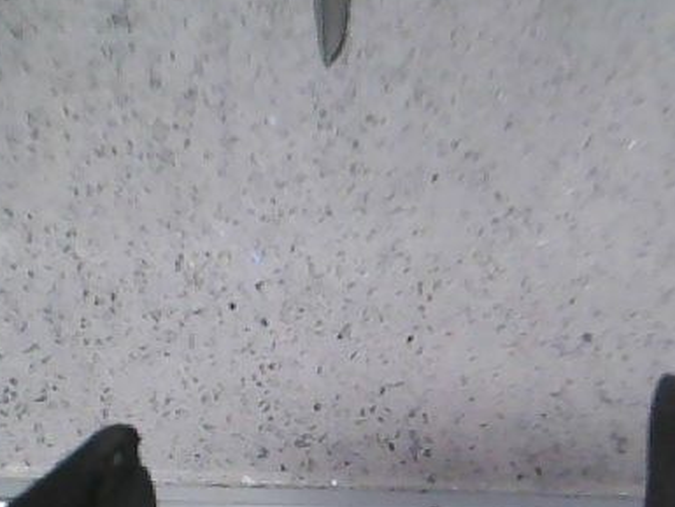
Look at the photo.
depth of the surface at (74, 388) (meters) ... 0.237
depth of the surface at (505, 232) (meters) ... 0.263
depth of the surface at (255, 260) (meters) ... 0.254
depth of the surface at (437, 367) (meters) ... 0.246
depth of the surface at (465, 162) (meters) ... 0.272
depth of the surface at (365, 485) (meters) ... 0.234
